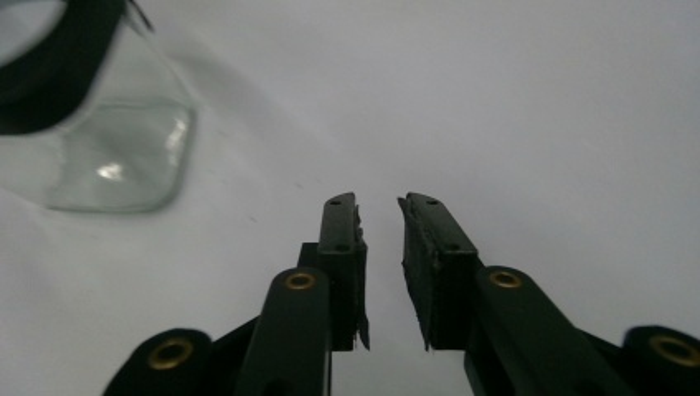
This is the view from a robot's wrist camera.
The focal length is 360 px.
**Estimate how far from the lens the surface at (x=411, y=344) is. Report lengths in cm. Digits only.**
15.2

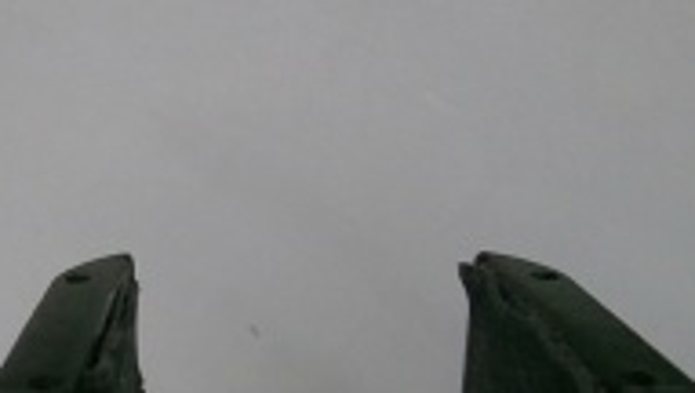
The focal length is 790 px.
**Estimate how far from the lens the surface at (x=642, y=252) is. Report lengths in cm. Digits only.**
21.9

